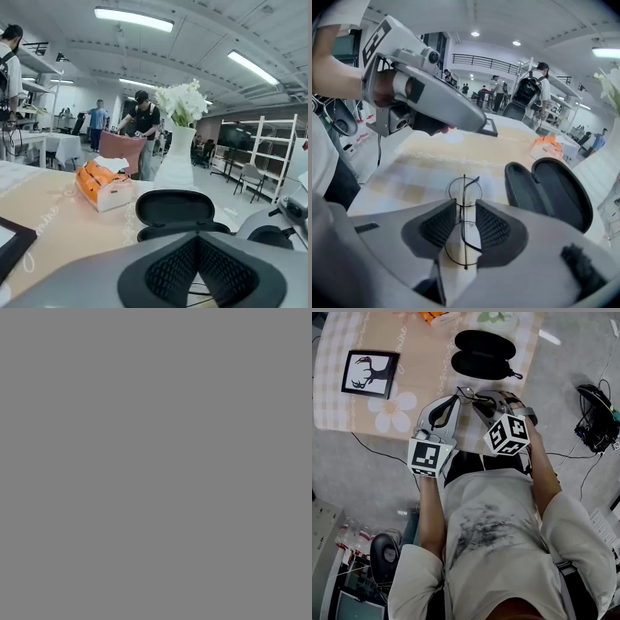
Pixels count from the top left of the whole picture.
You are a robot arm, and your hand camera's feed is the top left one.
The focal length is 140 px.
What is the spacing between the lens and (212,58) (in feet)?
9.23

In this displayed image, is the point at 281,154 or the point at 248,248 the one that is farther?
the point at 281,154

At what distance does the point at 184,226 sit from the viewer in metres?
0.24

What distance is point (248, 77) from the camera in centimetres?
293.5

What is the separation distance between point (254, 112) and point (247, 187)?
2.72 metres

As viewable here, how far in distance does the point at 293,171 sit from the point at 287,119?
1775 mm

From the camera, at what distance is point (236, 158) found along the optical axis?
4227 millimetres

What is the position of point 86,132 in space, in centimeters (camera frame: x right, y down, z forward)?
(-325.0, -100.6, 669.5)

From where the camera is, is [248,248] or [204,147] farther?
[204,147]

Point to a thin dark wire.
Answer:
(200, 301)

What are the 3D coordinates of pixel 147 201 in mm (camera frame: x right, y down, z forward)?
(-16, 98, 283)

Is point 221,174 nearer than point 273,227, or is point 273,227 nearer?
point 273,227

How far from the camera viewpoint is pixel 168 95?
0.28 m

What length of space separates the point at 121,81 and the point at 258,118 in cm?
509.3

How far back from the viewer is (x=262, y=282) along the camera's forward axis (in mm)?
31

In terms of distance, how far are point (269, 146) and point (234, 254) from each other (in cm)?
445.0

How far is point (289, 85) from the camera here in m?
2.23

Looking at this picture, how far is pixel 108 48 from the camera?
131.19 inches
